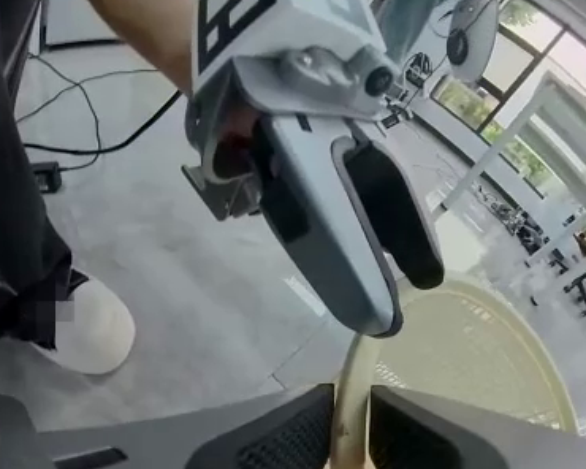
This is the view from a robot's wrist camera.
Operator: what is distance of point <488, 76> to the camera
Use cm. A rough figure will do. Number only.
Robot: 249
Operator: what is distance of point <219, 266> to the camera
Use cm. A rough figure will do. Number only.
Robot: 44
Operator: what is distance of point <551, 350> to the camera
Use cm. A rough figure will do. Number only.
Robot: 59
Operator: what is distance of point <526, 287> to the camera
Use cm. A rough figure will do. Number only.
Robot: 90
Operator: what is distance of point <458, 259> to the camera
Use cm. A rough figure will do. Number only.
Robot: 77
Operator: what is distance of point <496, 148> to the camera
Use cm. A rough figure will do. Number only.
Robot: 82
